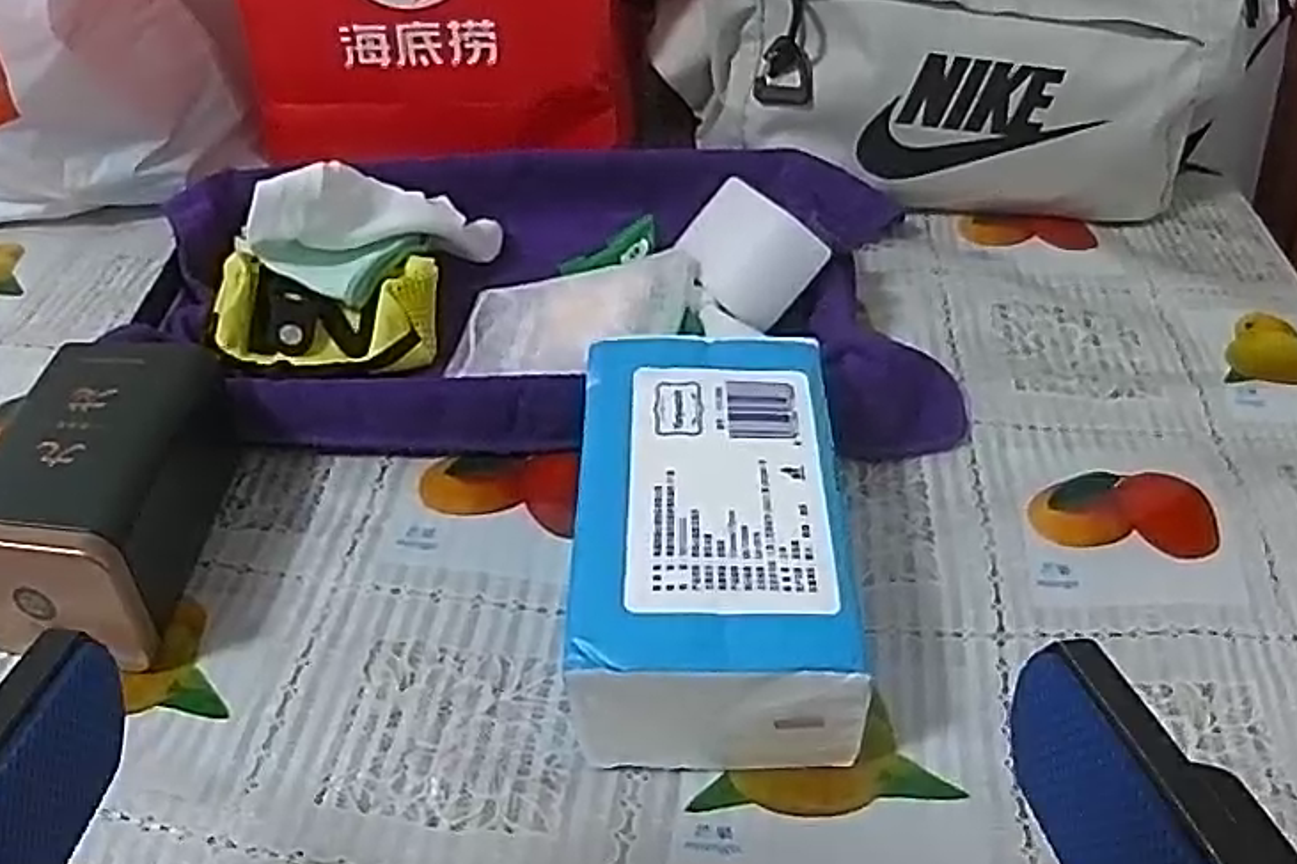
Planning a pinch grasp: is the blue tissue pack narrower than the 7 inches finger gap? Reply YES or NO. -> YES
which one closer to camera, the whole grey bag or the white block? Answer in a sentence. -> The white block is the nearer one.
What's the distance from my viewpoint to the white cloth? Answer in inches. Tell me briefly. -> Somewhere near 20.0 inches.
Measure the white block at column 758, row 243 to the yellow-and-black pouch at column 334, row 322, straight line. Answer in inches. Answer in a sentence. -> It comes to 7.7 inches.
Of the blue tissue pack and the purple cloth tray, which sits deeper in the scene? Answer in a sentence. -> I think the purple cloth tray.
